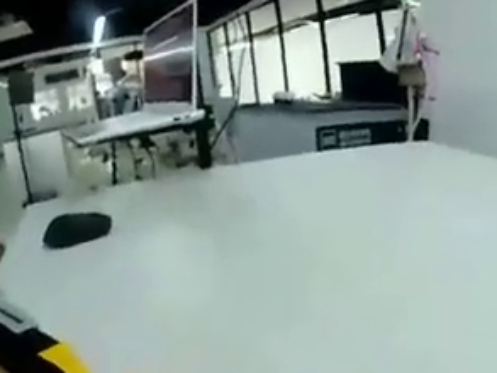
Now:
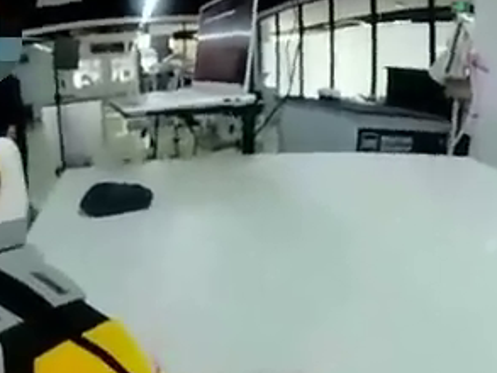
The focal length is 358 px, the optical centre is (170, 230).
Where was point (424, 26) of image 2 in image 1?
[372, 17]
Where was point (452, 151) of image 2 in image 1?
[411, 137]
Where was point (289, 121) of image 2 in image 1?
[246, 129]
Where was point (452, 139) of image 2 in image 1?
[410, 126]
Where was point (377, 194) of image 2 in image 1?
[335, 190]
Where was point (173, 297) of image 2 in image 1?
[138, 319]
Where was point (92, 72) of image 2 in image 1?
[49, 102]
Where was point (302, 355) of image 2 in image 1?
[267, 359]
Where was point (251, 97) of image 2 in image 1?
[200, 113]
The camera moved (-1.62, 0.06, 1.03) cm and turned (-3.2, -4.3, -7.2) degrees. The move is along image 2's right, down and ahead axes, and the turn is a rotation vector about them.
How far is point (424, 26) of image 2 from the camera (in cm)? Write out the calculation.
In image 1: (372, 17)
Lens distortion: too large to triangulate
Estimated depth ≈ 263.0 cm
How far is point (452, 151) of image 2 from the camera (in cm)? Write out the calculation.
In image 1: (411, 137)
Lens distortion: too large to triangulate
Estimated depth ≈ 202.6 cm
